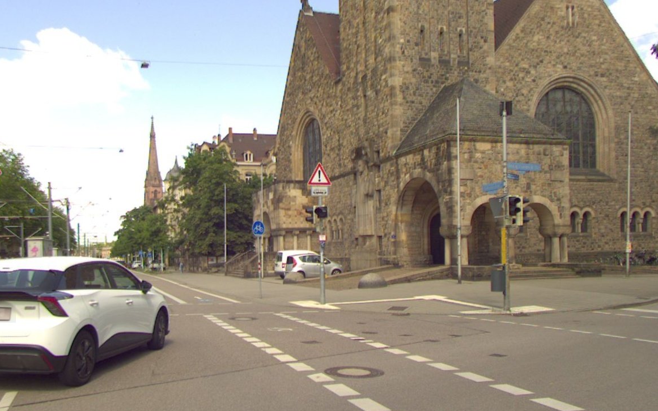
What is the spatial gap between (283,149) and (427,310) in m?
36.5

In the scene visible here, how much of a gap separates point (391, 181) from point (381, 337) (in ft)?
76.8

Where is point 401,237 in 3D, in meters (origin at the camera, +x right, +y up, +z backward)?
(4.04, -1.79, -32.83)

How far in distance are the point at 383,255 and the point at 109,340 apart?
2764 centimetres

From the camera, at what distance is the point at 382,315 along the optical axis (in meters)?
15.3

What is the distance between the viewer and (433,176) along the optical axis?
29459 millimetres

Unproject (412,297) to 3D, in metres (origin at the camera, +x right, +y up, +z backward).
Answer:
(2.84, -3.08, -19.88)

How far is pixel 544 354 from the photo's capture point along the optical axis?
28.4 ft

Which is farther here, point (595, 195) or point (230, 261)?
point (230, 261)

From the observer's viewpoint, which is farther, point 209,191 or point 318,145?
point 209,191

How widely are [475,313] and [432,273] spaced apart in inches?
446

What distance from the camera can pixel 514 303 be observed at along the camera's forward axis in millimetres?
17707

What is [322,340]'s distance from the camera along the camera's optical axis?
390 inches

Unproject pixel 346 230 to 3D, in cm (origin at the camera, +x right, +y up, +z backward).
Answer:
(111, -168, -3894)

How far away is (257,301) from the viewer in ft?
65.4

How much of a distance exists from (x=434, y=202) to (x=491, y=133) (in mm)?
6166

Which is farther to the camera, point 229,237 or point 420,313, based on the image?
point 229,237

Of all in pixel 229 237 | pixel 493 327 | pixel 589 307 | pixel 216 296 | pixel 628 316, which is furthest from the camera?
pixel 229 237

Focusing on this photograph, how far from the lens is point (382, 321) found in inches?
523

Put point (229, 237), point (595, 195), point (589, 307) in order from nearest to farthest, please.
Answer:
point (589, 307) < point (595, 195) < point (229, 237)

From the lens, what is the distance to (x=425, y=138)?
30467mm

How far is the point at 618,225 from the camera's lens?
4134 cm

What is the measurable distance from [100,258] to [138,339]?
1.28 m
